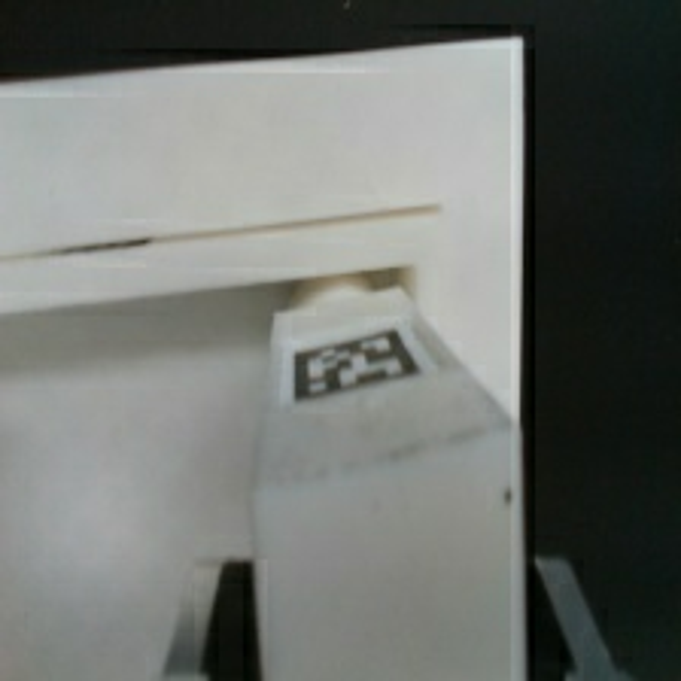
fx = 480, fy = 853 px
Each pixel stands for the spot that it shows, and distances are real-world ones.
### Estimate the distance that separates the spot at pixel (630, 445) and the spot at pixel (171, 524). Tell me briefly.
roughly 5.9 inches

### Can you tell if the spot at pixel (235, 202) is closer to the camera than the spot at pixel (557, 299)? Reply YES or NO.
YES

### Estimate how far from the lens the spot at pixel (621, 101) is. Answer in a sentence.
That's 5.8 inches.

### Report the depth value at the spot at pixel (256, 381). Tell me briefly.
Approximately 5.7 inches.

### From this vantage point, how far off is the spot at pixel (62, 481)? Answer in a sentence.
Its depth is about 5.6 inches.

